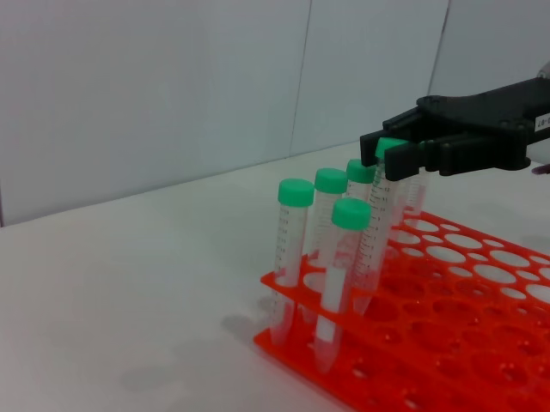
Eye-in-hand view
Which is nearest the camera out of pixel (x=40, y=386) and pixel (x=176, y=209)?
pixel (x=40, y=386)
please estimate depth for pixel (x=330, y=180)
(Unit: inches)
12.9 in
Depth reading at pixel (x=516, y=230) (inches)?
23.3 in
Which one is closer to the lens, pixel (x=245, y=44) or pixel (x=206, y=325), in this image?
pixel (x=206, y=325)
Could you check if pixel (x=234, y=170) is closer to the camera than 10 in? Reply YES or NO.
NO
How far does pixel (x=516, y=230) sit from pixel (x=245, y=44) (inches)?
14.6 in
